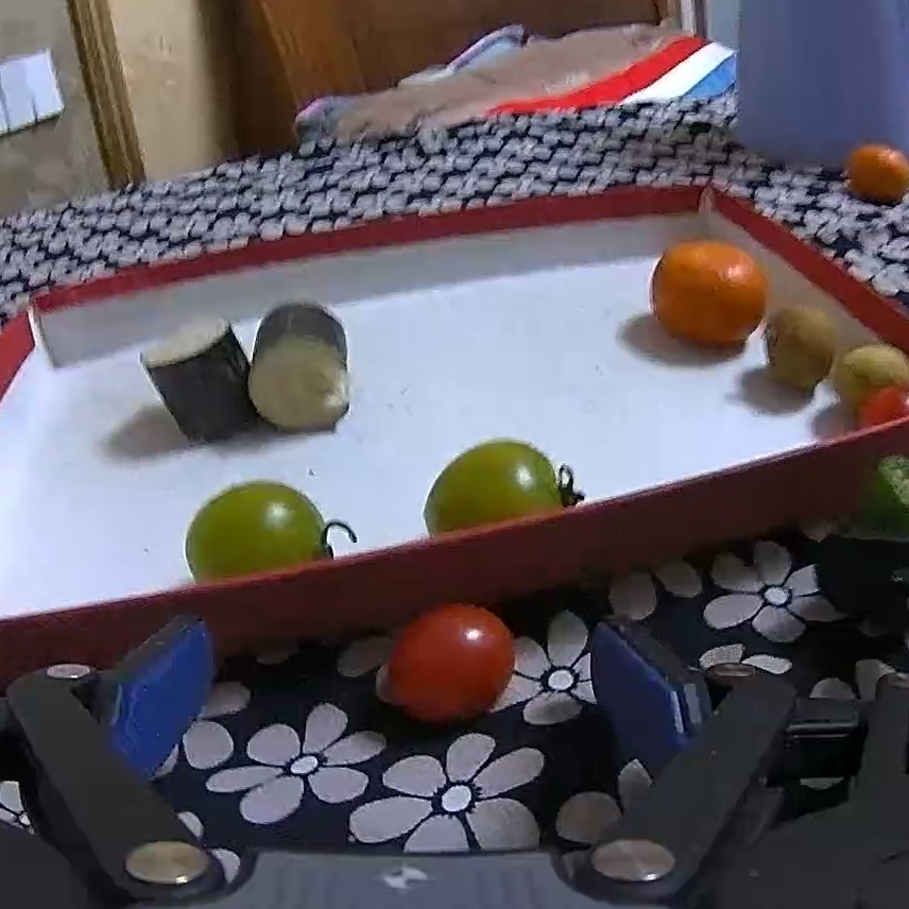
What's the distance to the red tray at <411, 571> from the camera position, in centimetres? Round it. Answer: approx. 17 centimetres
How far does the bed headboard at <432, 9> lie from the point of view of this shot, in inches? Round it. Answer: approx. 57 inches
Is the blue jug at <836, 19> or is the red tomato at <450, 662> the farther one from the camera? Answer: the blue jug
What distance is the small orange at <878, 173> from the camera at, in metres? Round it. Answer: approx. 0.41 metres
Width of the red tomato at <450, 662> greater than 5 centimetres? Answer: no
